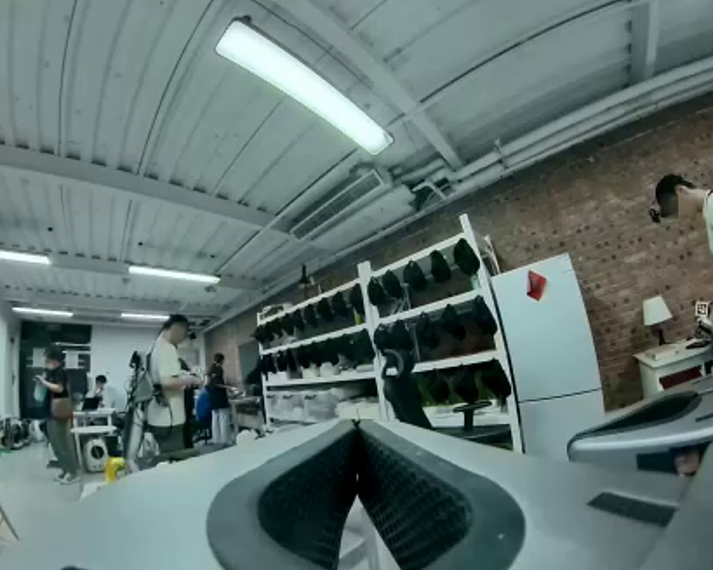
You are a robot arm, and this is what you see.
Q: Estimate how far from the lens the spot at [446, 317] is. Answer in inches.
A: 72.9 inches.
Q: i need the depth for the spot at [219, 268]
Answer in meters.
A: 4.183 meters.
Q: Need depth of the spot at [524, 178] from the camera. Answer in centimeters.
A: 225.3 centimeters.
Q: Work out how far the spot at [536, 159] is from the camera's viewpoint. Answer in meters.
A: 2.003 meters.
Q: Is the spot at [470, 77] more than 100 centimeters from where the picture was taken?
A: Yes.
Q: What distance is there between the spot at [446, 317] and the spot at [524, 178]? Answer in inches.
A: 66.3 inches.
